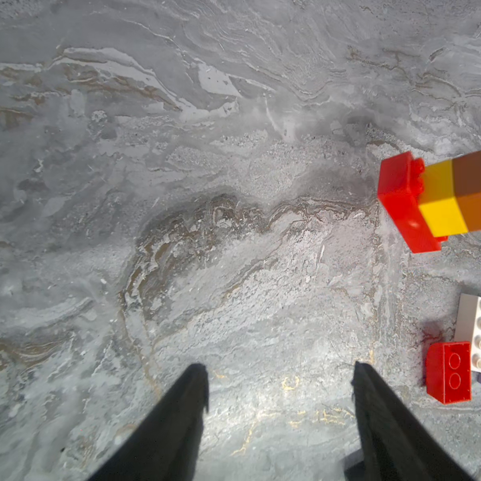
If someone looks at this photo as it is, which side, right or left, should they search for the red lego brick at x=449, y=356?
right

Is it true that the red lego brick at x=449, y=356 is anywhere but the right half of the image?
no

